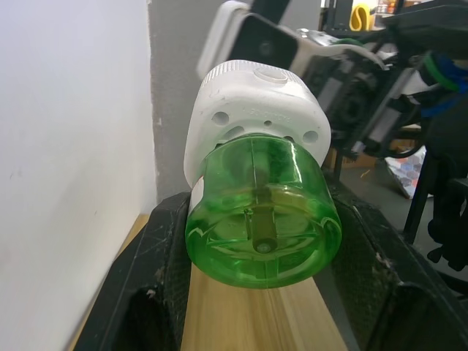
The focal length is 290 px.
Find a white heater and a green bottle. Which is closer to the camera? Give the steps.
White heater: at (257, 110), depth ≈ 9.0 cm
Green bottle: at (259, 212), depth ≈ 6.9 cm
Comparison: 6.9 < 9.0
Closer to the camera: green bottle
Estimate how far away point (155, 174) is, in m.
0.66
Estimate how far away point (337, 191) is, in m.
0.08
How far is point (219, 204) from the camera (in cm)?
6.9
